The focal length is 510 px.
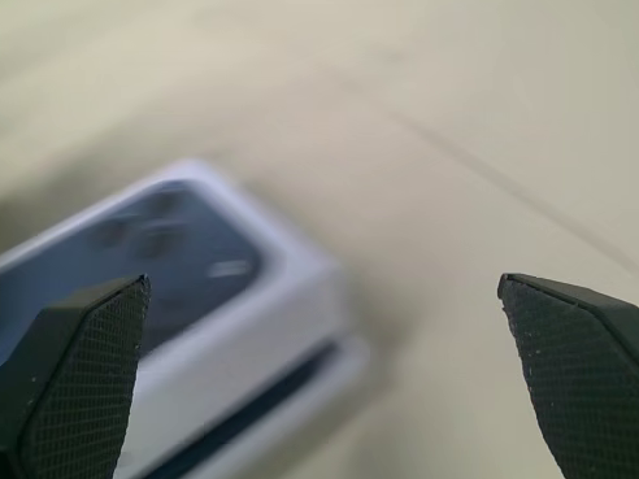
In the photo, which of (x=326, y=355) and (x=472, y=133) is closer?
(x=326, y=355)

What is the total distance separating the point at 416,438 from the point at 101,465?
0.323 ft

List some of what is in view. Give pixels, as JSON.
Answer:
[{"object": "white box", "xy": [240, 379]}]

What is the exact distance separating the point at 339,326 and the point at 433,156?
99mm

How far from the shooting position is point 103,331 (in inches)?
2.97

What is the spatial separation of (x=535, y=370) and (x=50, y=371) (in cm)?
7.8

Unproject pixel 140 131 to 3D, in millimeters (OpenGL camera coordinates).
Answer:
(-90, 55, -255)

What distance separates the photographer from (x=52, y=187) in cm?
23.2

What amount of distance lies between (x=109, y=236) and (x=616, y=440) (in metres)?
0.142

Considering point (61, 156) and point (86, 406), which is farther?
point (61, 156)

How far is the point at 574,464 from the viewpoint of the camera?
7.9 centimetres

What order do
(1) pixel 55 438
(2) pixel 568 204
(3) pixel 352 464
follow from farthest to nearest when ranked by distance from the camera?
1. (2) pixel 568 204
2. (3) pixel 352 464
3. (1) pixel 55 438

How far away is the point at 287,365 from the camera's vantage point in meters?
0.158

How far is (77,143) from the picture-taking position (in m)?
0.252

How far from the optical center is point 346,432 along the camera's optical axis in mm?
149

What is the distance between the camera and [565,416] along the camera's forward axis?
8.2 centimetres

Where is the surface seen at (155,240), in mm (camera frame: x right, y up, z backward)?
(-51, 0, -157)

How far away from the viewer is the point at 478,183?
8.57 inches
